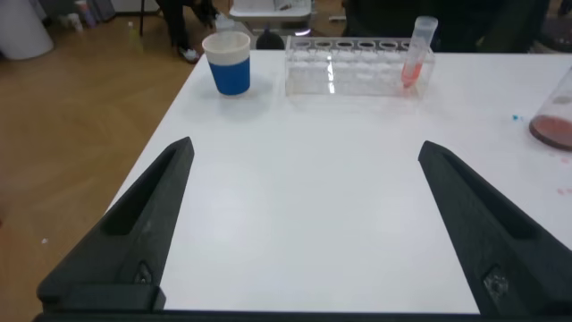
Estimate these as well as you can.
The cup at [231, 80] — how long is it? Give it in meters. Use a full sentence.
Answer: The real-world length of the cup at [231, 80] comes to approximately 0.104 meters.
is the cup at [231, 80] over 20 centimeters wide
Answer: No.
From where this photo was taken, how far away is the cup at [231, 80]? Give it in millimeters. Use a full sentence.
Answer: The distance between the lens and the cup at [231, 80] is 477 millimeters.
